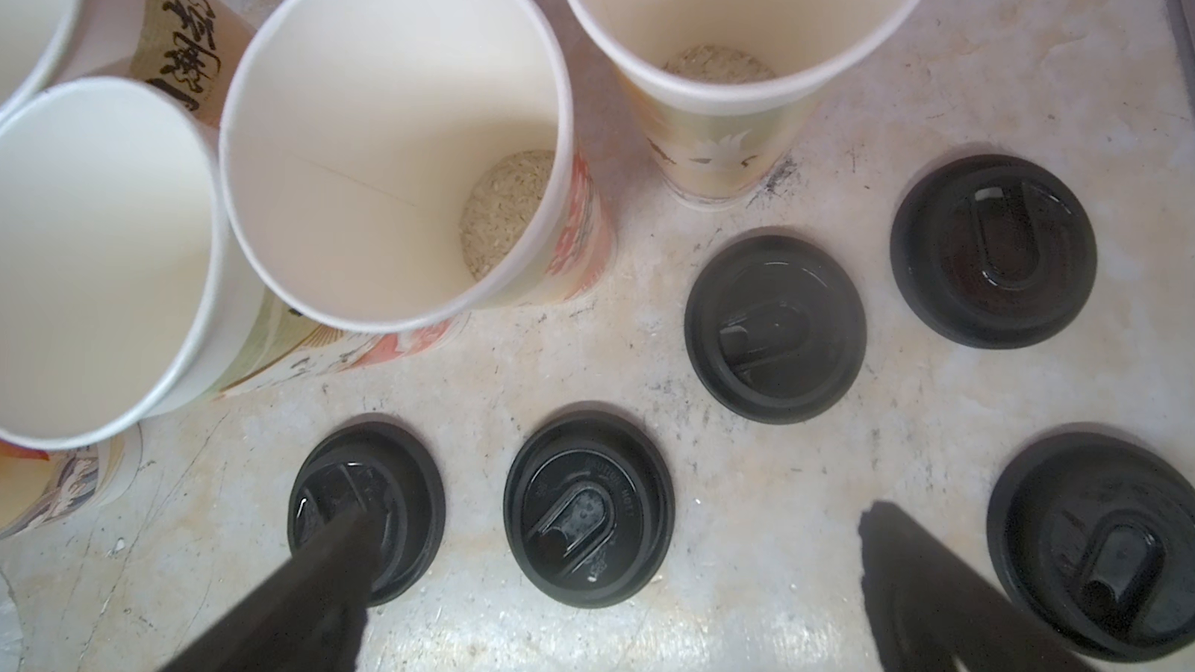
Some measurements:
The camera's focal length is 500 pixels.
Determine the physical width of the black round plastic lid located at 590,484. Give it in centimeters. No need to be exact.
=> It's about 9 centimeters across.
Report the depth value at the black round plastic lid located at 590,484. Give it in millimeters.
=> Depth: 251 millimeters.
